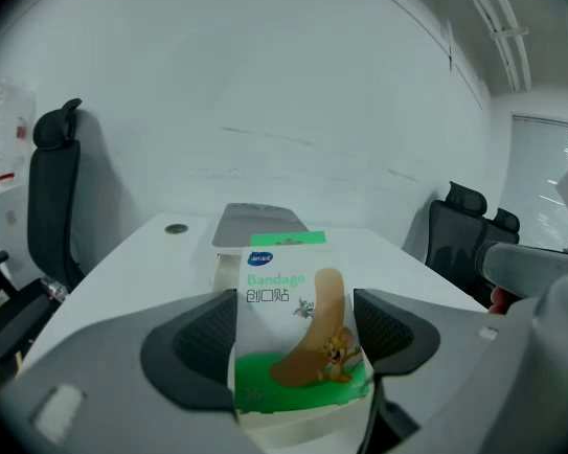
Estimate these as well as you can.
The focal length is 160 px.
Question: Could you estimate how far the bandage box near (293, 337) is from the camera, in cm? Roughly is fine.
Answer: approx. 8 centimetres

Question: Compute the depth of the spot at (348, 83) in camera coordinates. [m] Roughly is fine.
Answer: approx. 0.44 metres

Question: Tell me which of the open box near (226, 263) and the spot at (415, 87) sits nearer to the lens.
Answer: the open box near (226, 263)

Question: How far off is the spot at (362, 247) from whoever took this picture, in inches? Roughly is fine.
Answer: approx. 20 inches

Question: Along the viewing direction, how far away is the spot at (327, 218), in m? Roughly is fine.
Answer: approx. 0.65 metres

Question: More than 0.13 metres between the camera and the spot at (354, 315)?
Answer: no

